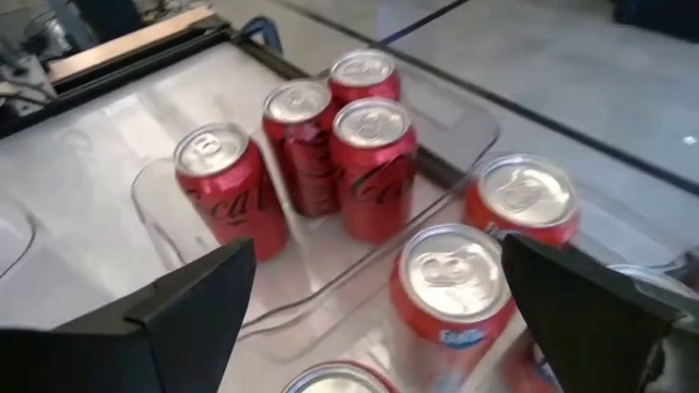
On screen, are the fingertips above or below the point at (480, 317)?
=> Above
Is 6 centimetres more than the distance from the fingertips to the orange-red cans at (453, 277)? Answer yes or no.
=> No
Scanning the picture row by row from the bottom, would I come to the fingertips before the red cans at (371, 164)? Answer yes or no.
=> Yes
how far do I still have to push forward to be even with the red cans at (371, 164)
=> 14.2 centimetres
